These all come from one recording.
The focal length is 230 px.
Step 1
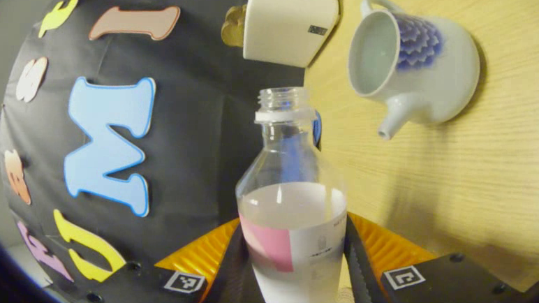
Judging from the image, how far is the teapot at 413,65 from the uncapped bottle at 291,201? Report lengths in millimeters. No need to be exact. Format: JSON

{"value_mm": 93}

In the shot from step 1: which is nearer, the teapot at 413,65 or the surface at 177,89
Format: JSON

{"value": "teapot at 413,65"}

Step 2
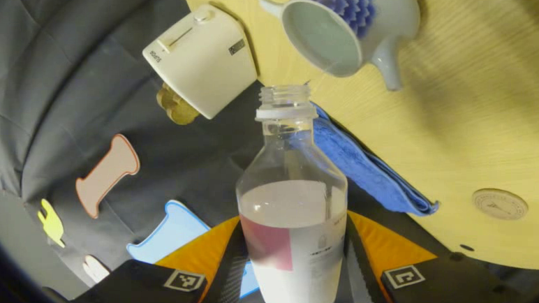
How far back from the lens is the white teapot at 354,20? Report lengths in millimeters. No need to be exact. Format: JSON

{"value_mm": 77}

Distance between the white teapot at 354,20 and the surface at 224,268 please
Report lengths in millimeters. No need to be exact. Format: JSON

{"value_mm": 140}

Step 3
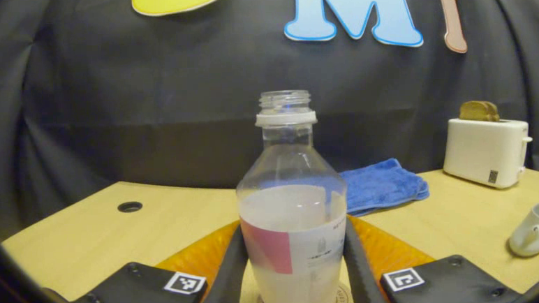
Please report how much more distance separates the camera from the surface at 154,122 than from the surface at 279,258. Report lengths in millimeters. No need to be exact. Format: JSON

{"value_mm": 373}

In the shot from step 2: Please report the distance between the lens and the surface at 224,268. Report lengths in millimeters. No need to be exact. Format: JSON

{"value_mm": 88}

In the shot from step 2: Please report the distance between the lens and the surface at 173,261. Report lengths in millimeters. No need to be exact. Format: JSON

{"value_mm": 87}

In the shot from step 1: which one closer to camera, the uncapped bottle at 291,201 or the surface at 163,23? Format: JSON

{"value": "uncapped bottle at 291,201"}

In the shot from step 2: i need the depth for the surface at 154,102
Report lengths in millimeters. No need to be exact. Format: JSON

{"value_mm": 535}

